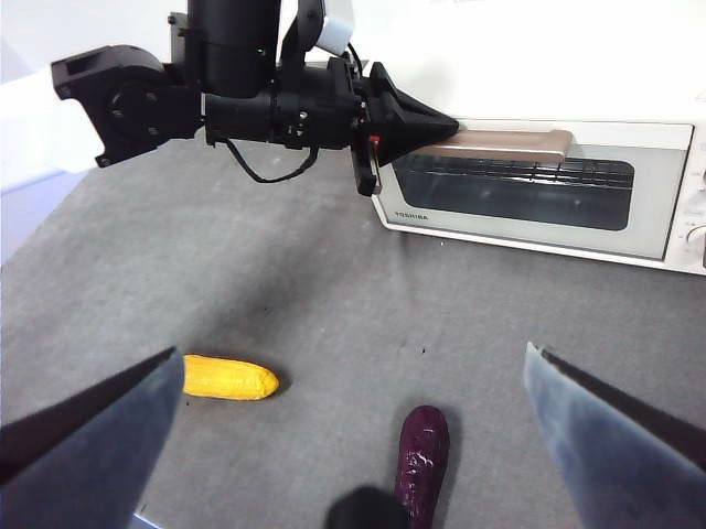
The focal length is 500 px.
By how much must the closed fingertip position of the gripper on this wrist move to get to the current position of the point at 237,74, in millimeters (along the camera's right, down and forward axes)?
(-83, -152, 200)

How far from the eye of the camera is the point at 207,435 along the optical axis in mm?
533

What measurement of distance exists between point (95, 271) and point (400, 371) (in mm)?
514

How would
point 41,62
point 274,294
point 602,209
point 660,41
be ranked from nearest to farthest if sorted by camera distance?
point 660,41, point 602,209, point 274,294, point 41,62

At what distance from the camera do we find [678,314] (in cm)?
45.9

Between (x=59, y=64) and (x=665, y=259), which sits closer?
(x=59, y=64)

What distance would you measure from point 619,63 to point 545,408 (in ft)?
1.190

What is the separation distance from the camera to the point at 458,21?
1.633 feet

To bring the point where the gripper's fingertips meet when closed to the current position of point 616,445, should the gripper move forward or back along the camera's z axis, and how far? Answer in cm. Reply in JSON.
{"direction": "back", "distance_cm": 3.7}

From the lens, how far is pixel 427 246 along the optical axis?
0.594 metres

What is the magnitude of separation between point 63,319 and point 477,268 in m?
0.580

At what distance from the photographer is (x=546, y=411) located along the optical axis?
12.2cm

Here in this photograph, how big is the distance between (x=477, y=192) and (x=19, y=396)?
2.071 feet

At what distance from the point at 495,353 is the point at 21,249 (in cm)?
80.2

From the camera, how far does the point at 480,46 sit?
46.1cm

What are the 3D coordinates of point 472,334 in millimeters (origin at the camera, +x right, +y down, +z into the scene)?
(114, 74, 510)

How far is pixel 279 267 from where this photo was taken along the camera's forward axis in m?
0.647

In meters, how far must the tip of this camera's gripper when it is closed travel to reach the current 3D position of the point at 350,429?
0.383

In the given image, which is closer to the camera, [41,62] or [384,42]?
[384,42]

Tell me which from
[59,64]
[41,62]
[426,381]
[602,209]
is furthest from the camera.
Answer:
[41,62]

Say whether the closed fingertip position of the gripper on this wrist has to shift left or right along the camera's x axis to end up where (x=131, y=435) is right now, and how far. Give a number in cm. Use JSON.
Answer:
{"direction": "left", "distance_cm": 4.7}

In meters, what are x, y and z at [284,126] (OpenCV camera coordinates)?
(-0.057, -0.101, 0.365)

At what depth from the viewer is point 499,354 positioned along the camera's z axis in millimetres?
489

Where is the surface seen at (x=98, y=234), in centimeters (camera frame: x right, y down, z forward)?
(-42.5, -4.6, 80.8)

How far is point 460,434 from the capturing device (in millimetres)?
456

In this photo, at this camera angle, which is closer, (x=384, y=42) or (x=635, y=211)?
(x=635, y=211)

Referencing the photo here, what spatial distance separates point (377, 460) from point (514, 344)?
0.566ft
